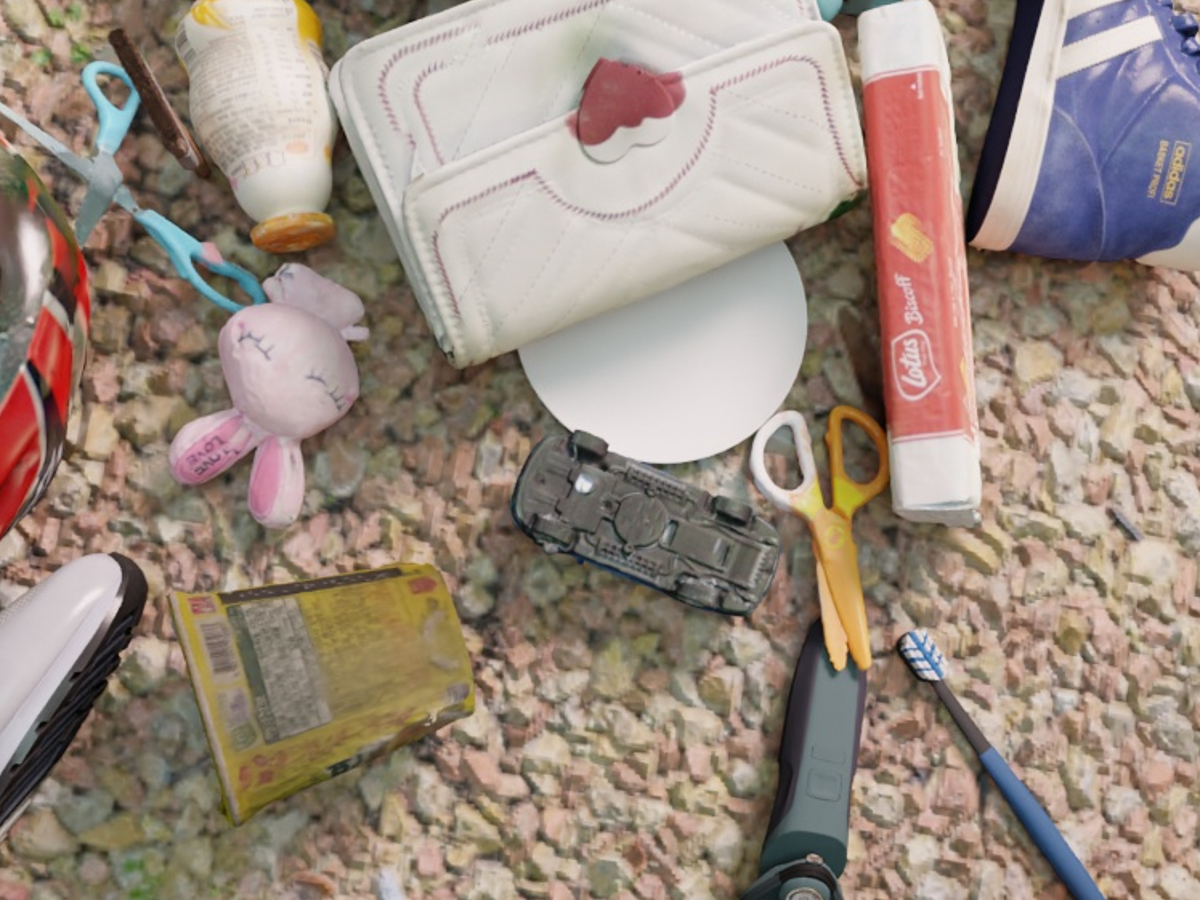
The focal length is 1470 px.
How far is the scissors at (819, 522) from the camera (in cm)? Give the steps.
Opposite edges: (837, 405), (837, 671)
Actual size across the view ≈ 11.9 cm
Apparent size = 671 - 405 = 266 px
Distance from the camera = focal length * actual size / apparent size = 1470 * 11.9 / 266 = 65.8 cm
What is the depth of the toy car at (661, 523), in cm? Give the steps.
Opposite edges: (520, 470), (772, 583)
Actual size across the view ≈ 12.2 cm
Apparent size = sqrt((772 - 520)^2 + (583 - 470)^2) = 276 px
Distance from the camera = focal length * actual size / apparent size = 1470 * 12.2 / 276 = 65.0 cm
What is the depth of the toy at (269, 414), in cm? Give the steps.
Opposite edges: (303, 264), (195, 485)
Actual size across the view ≈ 10.6 cm
Apparent size = sqrt((303 - 195)^2 + (485 - 264)^2) = 246 px
Distance from the camera = focal length * actual size / apparent size = 1470 * 10.6 / 246 = 63.3 cm
